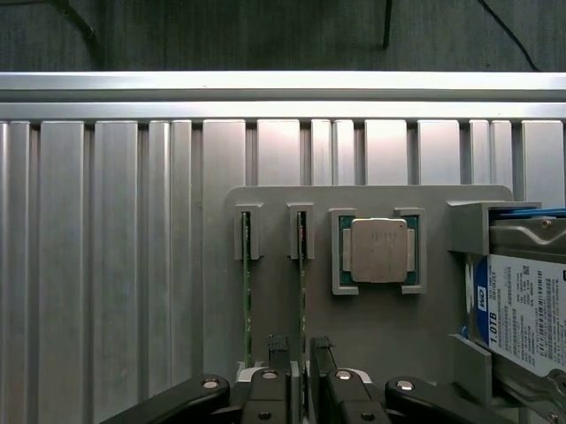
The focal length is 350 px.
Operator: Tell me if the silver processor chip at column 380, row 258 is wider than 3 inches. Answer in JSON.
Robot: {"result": false}
